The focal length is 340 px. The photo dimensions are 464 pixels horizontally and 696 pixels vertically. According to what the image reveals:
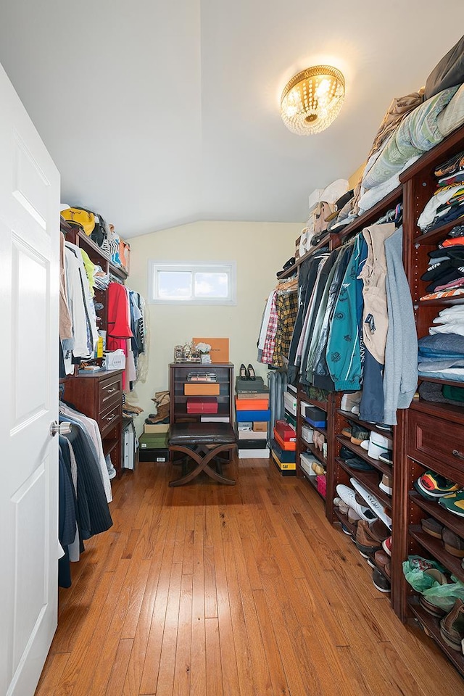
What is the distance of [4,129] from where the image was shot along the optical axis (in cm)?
85

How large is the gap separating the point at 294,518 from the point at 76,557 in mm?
1384

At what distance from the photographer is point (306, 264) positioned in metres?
2.59

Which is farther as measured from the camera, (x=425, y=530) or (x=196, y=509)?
(x=196, y=509)

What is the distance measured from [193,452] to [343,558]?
1.39 meters

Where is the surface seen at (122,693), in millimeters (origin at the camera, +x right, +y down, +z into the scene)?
(-370, 1173, 1153)

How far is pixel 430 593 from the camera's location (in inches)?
49.8

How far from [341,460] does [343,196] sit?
1.70 meters

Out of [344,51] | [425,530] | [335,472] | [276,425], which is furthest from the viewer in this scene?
[276,425]

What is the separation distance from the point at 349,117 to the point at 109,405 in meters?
2.58

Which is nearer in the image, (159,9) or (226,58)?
(159,9)

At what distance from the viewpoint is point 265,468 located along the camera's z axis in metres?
3.28

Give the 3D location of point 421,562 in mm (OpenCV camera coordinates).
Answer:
(769, 872, 1378)

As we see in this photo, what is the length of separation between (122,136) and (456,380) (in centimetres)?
230

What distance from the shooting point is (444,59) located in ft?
3.85

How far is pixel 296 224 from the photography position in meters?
4.00

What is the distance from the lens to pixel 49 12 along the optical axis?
1.34 metres

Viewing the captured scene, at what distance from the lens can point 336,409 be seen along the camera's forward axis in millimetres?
2203

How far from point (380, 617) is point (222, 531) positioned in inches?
39.2

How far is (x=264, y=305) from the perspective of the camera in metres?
3.96

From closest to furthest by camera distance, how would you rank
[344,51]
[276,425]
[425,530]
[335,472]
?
[425,530], [344,51], [335,472], [276,425]

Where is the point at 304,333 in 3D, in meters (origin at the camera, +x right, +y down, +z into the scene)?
(0.49, -0.10, 2.30)

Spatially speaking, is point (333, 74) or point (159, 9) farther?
point (333, 74)
